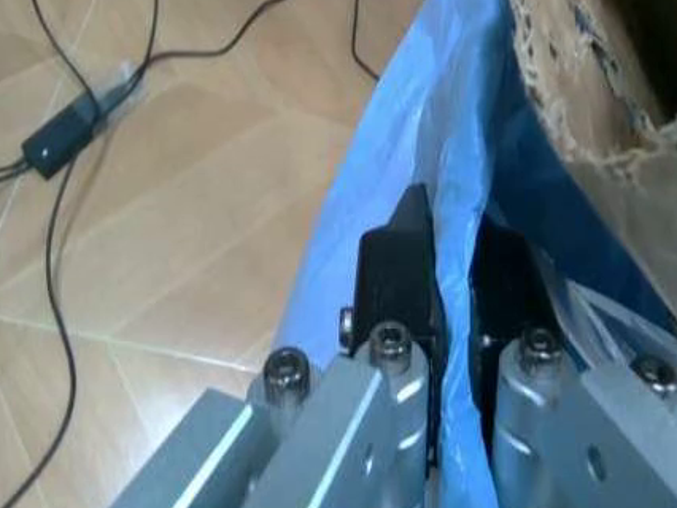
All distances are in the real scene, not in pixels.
[request] Please give distance of pixel (96, 265) from pixel (94, 473).
[reply] 24.2 cm
[request] I need the actual distance from pixel (24, 167) to pixel (88, 92), not the on-screen one.
[reply] 13.6 cm
[request] I want to know how far pixel (88, 92) is from the camera.
[reply] 93.5 cm
